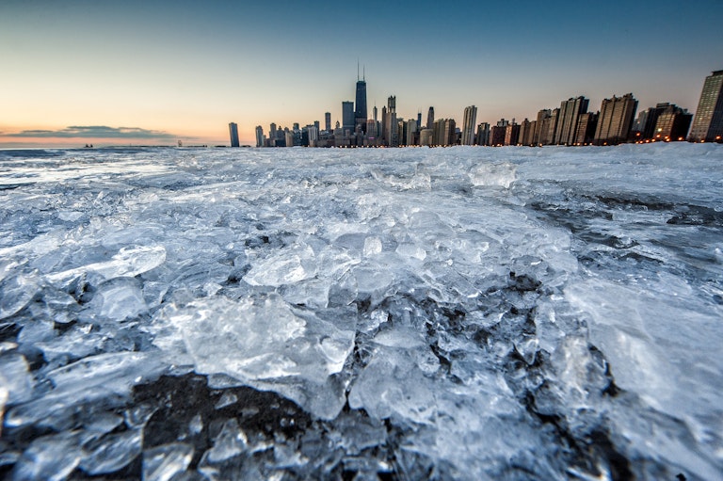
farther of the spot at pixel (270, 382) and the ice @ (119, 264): The ice @ (119, 264).
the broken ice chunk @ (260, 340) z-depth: 19 inches.
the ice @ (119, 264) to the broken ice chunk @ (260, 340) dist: 17 inches.
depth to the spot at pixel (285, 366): 18 inches.
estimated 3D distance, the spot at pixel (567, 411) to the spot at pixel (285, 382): 13 inches.
